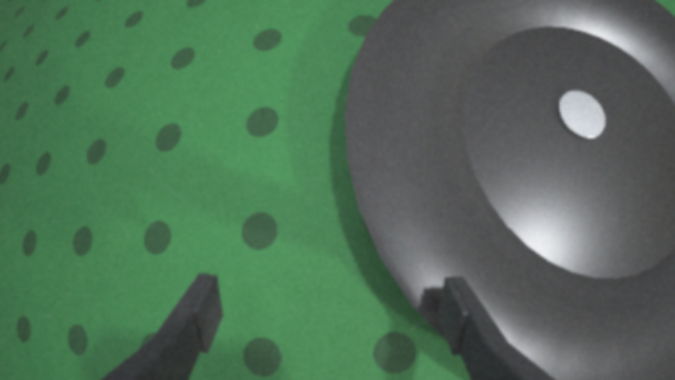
The coin: how far in front of the fingers, along the direction the hand points? 1.7 inches forward.
Fingertips to the plate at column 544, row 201: how far? Estimated at 3.3 inches.
I'd like to know the vertical offset, gripper frame, from my fingers' line to the coin. Go 1.9 inches up.
Lining up with the point at column 30, row 102 — what's the left/right and up/down move for the gripper? Translate 8.2 inches left and 2.3 inches up.
In gripper terms, how much left/right and up/down until the tool tip points at the point at column 517, row 165? Approximately 2.7 inches right and 1.1 inches up.
the move, not forward, that aims the claw at the point at column 324, row 113? Move 0.1 inches left and 1.7 inches up.
So is the coin left of the fingers, or right of them? Easy: right.
